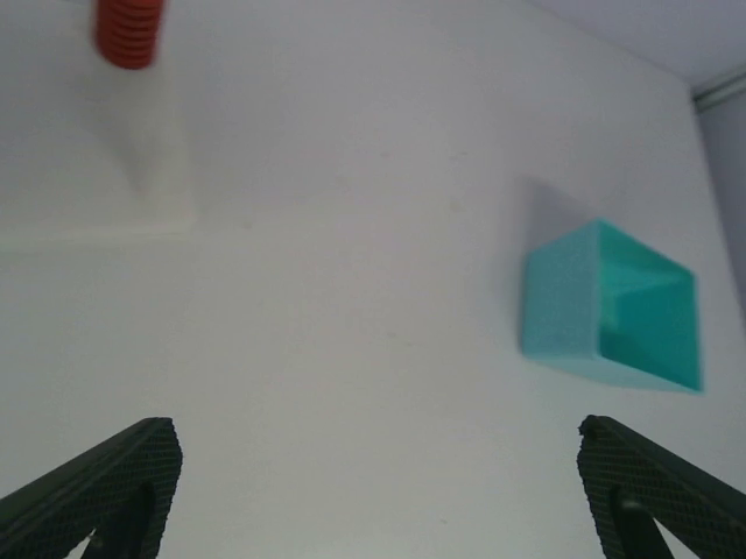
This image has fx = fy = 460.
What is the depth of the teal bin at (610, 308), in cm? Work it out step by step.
True span ≈ 15.0 cm
Edges: (523, 300), (696, 308)
Span in pixels = √((696 − 523)² + (308 − 300)²) = 173 px
Depth = focal length × true span / span in pixels = 460 × 15.0 / 173 = 39.9 cm
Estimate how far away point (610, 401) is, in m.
0.418
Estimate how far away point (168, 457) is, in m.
0.092
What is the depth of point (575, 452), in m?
0.383
